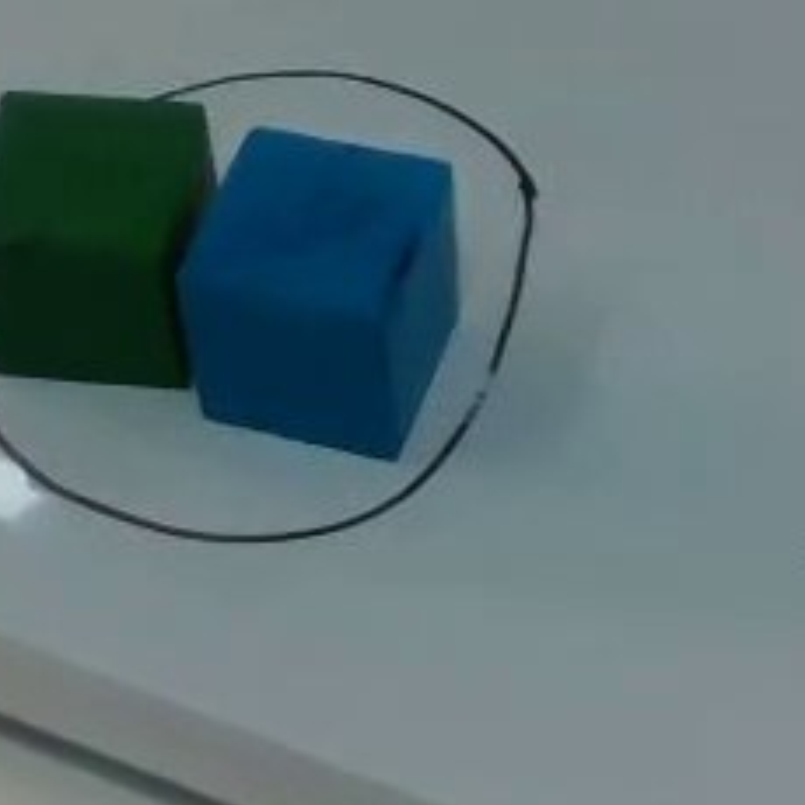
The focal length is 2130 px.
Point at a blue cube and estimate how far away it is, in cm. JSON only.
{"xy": [323, 260], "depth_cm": 46.0}
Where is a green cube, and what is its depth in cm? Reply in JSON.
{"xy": [89, 190], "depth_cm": 48.3}
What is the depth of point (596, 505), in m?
0.479
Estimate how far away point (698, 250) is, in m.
0.528
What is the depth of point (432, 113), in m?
0.568
